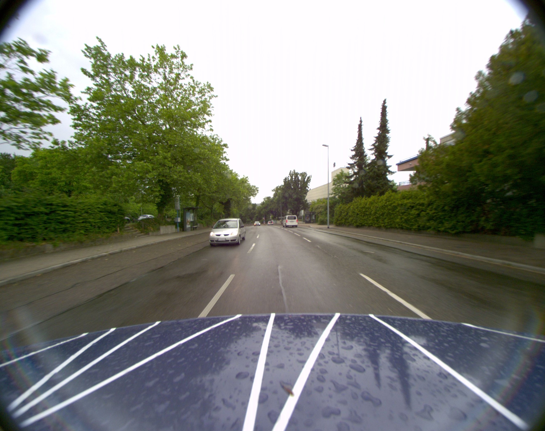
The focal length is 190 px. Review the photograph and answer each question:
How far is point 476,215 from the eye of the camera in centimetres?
922

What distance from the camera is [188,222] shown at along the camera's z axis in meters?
22.2

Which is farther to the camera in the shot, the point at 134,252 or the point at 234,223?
the point at 234,223

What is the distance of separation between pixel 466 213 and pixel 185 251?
14.4 metres

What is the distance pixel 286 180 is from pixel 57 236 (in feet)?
172

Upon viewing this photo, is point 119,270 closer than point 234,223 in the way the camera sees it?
Yes

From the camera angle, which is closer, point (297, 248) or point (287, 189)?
point (297, 248)

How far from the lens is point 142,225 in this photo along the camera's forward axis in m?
15.3

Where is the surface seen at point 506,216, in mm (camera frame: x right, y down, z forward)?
(9827, -64, 8063)

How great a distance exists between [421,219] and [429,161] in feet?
17.6

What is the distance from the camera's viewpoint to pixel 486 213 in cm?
898

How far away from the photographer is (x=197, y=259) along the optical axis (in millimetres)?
7873

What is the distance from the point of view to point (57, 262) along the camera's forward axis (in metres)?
7.03

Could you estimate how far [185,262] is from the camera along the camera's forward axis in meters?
7.42

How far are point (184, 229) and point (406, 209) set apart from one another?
69.8 ft

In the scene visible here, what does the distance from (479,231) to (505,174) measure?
462 centimetres

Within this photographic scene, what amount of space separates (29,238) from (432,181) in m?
18.1

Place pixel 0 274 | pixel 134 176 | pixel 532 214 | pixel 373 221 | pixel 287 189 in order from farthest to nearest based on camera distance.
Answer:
pixel 287 189 → pixel 373 221 → pixel 134 176 → pixel 532 214 → pixel 0 274

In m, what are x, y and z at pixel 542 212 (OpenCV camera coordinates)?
(9.63, -0.20, 6.85)

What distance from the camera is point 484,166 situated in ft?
20.2

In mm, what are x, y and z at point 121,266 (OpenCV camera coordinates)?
(-5422, 1754, 6815)

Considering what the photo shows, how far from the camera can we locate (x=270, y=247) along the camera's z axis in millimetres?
10447

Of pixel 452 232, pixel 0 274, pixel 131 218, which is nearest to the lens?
pixel 0 274
